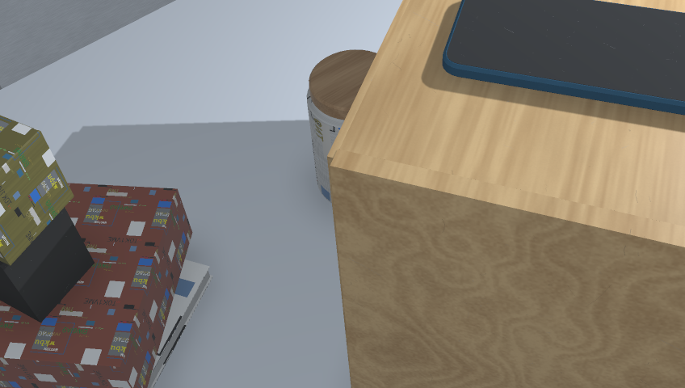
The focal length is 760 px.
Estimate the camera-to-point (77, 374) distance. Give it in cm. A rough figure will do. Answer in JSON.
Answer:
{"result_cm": 58}
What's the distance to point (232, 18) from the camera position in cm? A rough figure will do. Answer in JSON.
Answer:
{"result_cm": 95}
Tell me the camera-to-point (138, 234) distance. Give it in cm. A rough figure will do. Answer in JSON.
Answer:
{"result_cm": 64}
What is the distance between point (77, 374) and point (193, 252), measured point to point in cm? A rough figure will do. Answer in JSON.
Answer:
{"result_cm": 18}
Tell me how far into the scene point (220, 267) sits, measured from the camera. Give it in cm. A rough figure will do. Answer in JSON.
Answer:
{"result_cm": 71}
